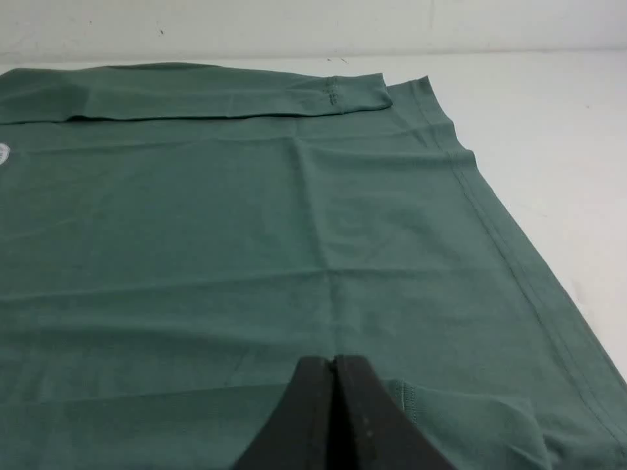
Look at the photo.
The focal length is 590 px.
**In this picture, how far from the camera is the point at [500, 350]?
A) 44.8 in B) 24.4 in C) 7.2 in D) 13.3 in**
D

**I need to know: is the point at [502, 183] over 10 in from the camera?
A) Yes B) No**
A

**Calculate the distance from the point at [502, 183] to the point at [129, 299].
A) 12.2 in B) 8.4 in**
A

**Based on this photo, what's the distance between the point at [359, 64] and the point at [495, 201]?
A) 20.9 in B) 14.5 in**
B

